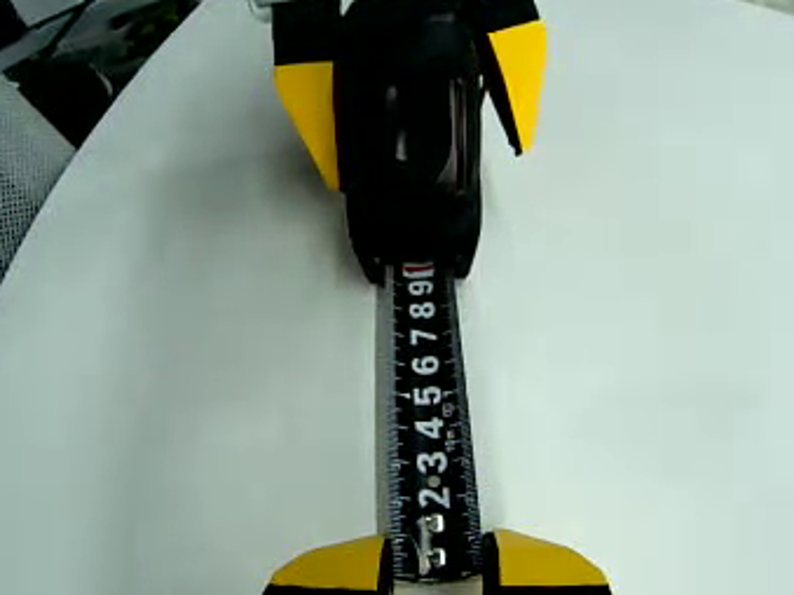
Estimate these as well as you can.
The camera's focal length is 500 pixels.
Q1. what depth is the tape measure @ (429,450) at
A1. 130 mm

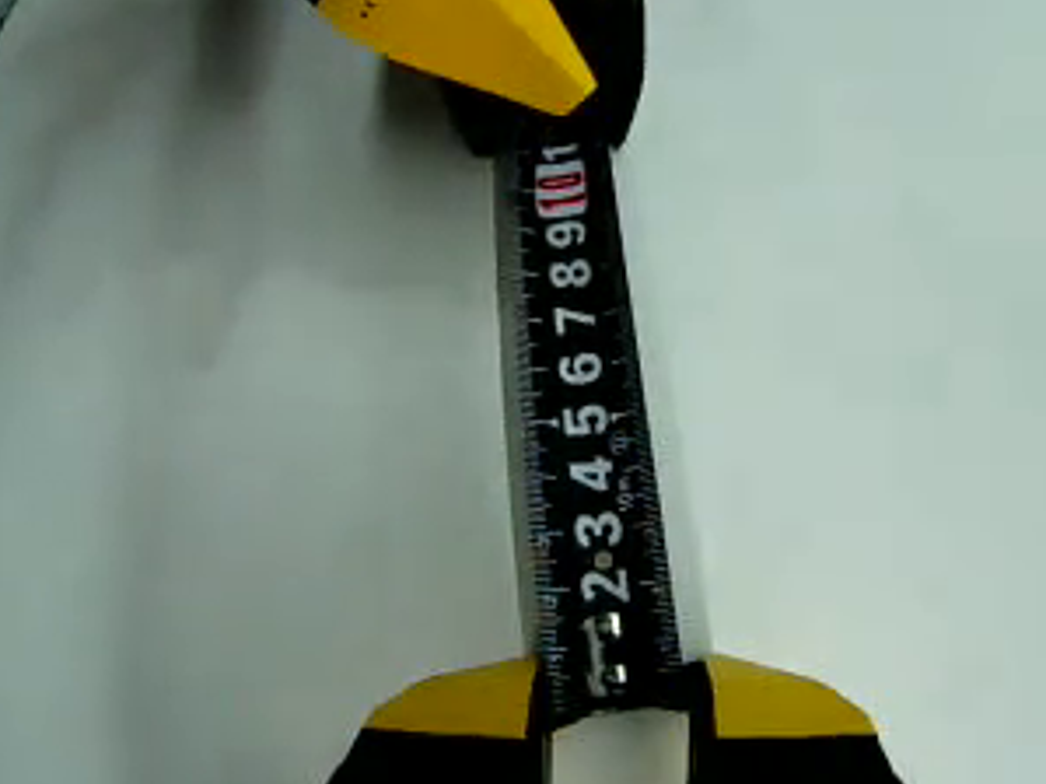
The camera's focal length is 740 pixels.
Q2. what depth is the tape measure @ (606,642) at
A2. 107 mm

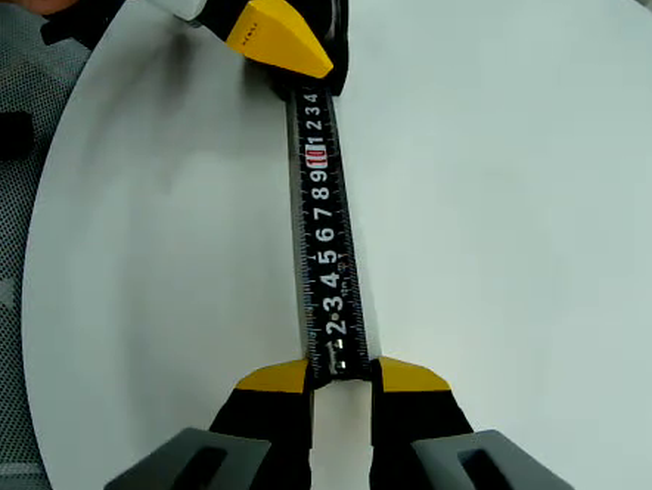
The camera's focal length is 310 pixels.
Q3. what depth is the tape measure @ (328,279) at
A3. 119 mm

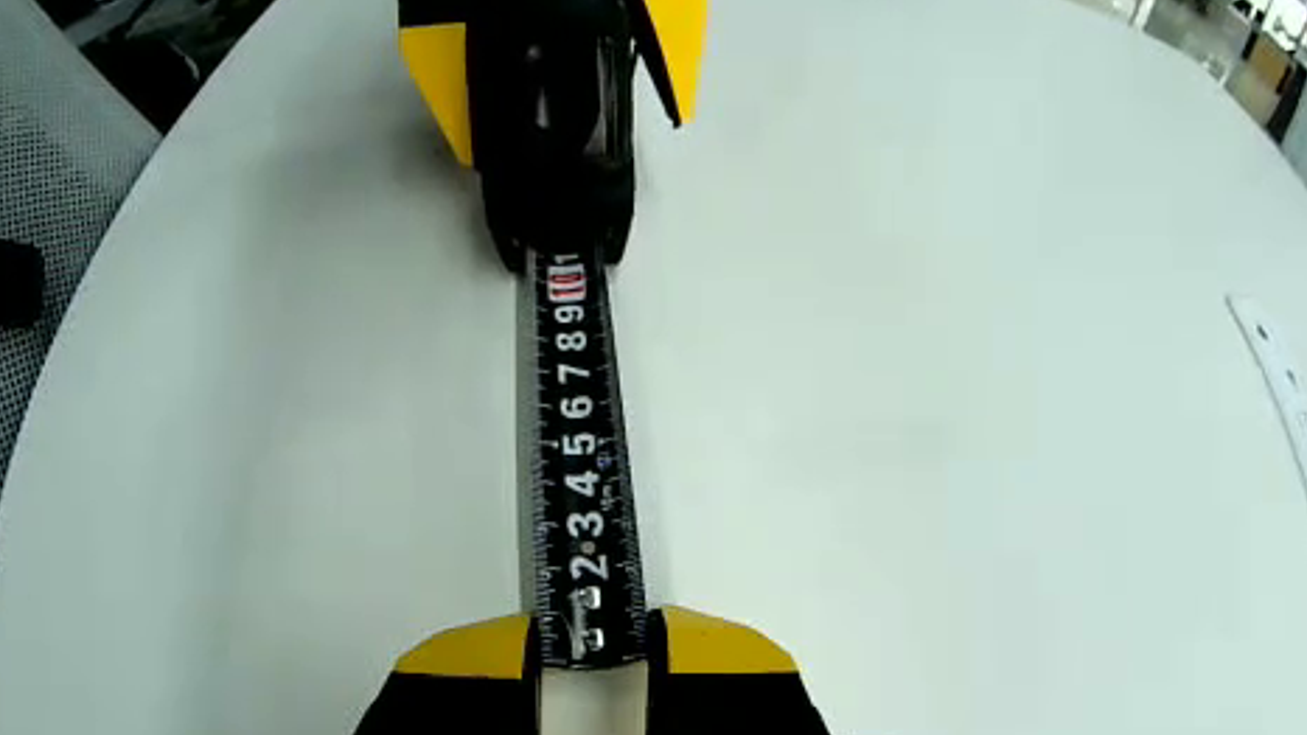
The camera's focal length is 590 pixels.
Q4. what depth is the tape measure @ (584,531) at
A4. 127 mm

